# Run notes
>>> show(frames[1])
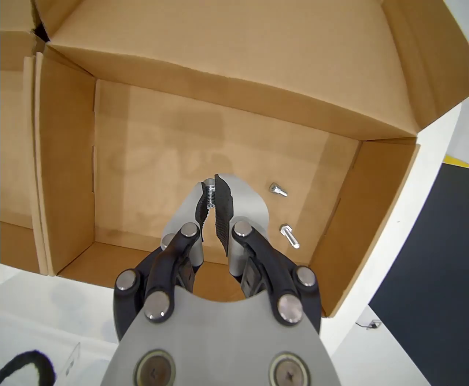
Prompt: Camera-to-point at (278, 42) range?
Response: 13.5 cm

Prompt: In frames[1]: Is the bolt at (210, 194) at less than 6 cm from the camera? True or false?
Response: False

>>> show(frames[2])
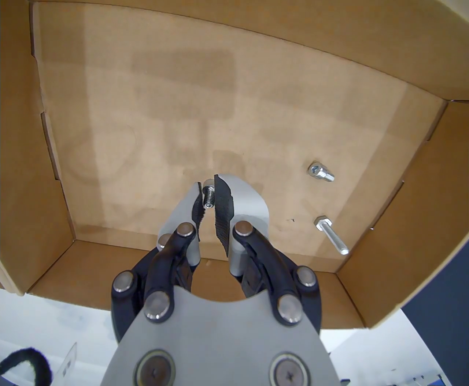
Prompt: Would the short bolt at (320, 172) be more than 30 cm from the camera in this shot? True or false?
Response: False

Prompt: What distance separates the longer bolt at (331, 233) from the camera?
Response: 15.2 cm

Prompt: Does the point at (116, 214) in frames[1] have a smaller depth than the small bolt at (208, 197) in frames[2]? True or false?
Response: False

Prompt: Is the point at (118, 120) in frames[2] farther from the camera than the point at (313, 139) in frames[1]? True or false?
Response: False

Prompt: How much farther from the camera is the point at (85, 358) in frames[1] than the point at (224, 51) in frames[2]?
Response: 20.8 cm

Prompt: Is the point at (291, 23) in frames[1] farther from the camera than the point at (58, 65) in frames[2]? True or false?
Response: True

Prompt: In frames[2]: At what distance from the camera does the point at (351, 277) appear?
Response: 18.3 cm

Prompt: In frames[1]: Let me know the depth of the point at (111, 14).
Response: 12.1 cm

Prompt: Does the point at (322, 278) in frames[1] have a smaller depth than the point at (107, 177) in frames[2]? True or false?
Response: False

